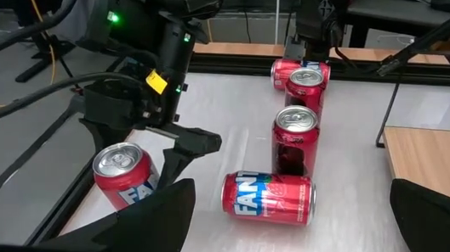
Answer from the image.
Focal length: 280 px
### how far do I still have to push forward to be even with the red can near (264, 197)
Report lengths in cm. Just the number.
20.9

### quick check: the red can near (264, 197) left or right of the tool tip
left

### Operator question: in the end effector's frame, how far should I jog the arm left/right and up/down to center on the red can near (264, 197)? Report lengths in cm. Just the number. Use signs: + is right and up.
-1.2, -13.1

